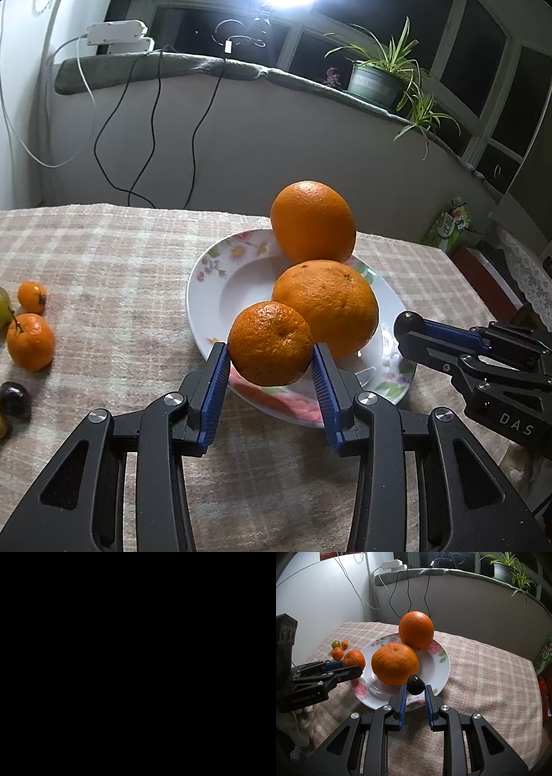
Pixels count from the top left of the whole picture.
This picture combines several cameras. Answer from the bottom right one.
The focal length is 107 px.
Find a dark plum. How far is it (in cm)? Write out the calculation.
Location: (415, 685)
Endpoints: (407, 678), (422, 692)
Size in pixels = sqrt((422 - 407)^2 + (692 - 678)^2) = 21 px
Physical size ≈ 2.3 cm
Depth = focal length * physical size / size in pixels = 107 * 2.3 / 21 = 11.7 cm
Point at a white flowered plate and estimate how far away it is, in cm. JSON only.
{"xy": [441, 669], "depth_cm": 17.2}
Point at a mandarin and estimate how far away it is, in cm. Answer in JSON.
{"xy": [354, 658], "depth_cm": 14.2}
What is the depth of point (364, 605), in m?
0.551
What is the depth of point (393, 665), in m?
0.140
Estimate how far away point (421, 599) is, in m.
0.486
